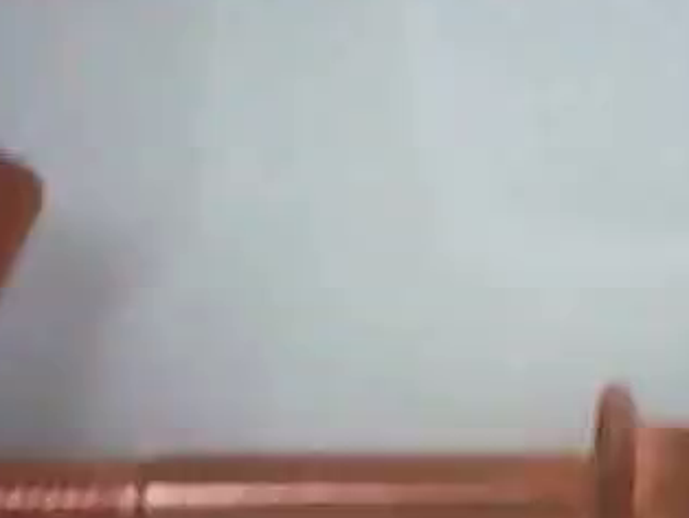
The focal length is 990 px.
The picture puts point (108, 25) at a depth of 200 millimeters.
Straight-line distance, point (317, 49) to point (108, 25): 41 millimeters.
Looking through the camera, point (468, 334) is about 190 millimeters away.
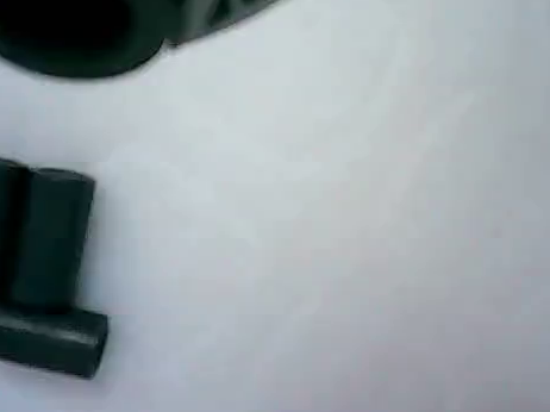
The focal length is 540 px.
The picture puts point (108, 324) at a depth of 303 millimeters.
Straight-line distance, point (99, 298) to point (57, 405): 58 millimeters.
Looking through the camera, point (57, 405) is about 297 millimeters away.
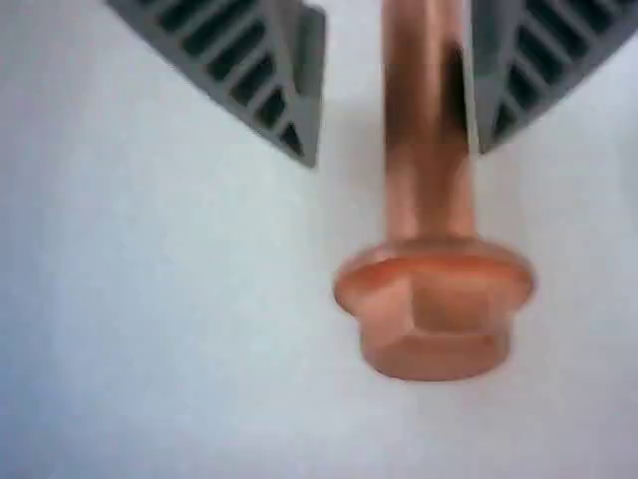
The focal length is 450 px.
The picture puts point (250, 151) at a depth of 125 millimeters.
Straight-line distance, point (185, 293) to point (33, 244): 50 millimeters.
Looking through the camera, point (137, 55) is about 120 millimeters away.
